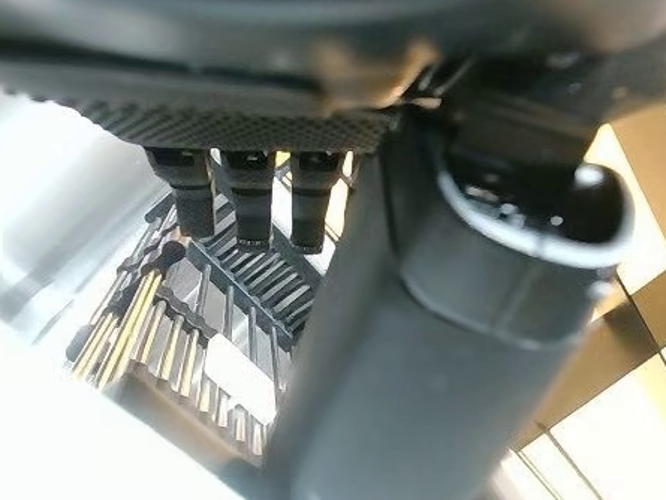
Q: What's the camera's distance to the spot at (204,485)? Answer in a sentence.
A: The estimated depth of the spot at (204,485) from the camera is 71 millimetres.
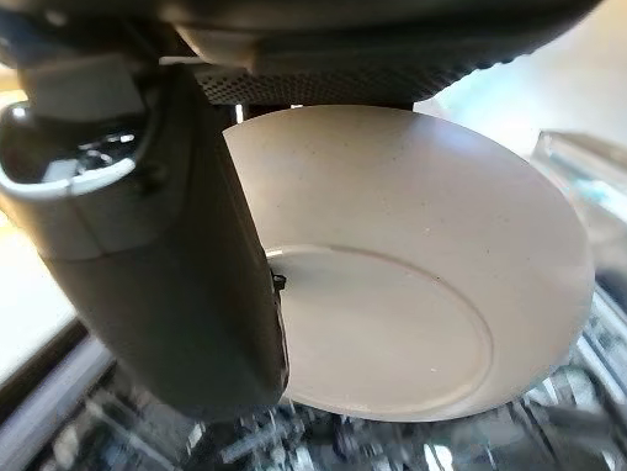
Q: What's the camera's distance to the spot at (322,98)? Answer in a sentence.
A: The estimated depth of the spot at (322,98) from the camera is 81 millimetres.
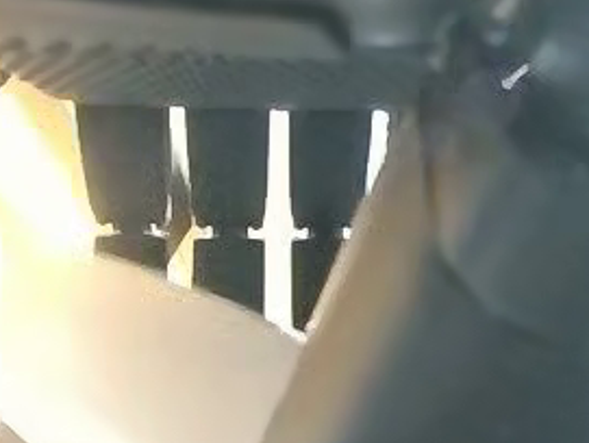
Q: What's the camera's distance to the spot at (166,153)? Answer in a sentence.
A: The estimated depth of the spot at (166,153) from the camera is 119 millimetres.
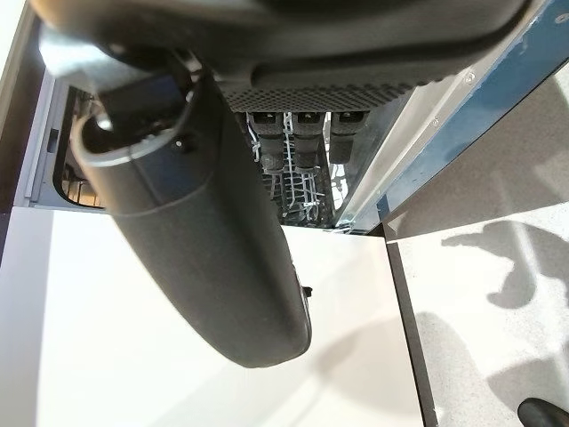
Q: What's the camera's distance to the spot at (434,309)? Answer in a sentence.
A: The estimated depth of the spot at (434,309) from the camera is 683 millimetres.
